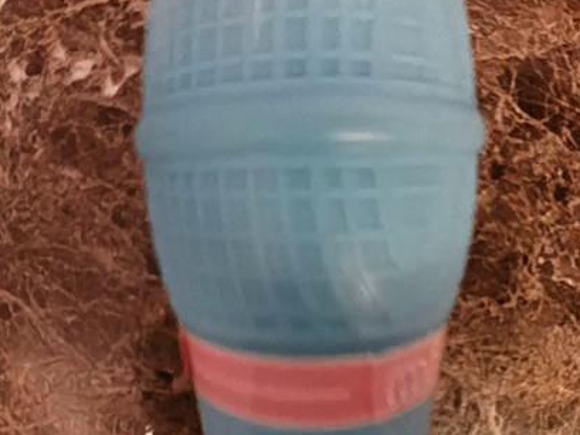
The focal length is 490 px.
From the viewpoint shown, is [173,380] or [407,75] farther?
[173,380]

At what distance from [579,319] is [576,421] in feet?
0.086

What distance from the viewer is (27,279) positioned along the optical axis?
90mm

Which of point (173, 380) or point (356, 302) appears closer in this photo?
point (356, 302)

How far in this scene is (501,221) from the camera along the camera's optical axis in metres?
0.092

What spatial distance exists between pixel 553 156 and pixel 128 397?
10.2 centimetres

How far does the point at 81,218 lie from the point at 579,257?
10.4 centimetres

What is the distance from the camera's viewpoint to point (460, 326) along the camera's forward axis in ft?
0.304

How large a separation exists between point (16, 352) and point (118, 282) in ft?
0.099

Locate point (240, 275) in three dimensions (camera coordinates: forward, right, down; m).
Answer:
(0.051, -0.005, 0.006)

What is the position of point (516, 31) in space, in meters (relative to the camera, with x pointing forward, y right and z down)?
(0.090, 0.047, -0.039)

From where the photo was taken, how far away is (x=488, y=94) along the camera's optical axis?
3.56 inches

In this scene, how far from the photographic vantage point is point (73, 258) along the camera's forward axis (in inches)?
3.54

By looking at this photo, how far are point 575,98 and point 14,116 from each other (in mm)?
118

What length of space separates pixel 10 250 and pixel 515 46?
11.3 centimetres

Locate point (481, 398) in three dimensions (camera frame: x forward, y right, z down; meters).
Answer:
(0.094, 0.041, 0.039)

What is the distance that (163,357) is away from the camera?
0.300ft

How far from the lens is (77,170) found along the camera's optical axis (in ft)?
0.292

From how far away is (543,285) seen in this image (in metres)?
0.093

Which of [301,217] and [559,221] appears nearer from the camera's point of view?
[301,217]

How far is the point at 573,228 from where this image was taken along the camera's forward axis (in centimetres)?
9.2
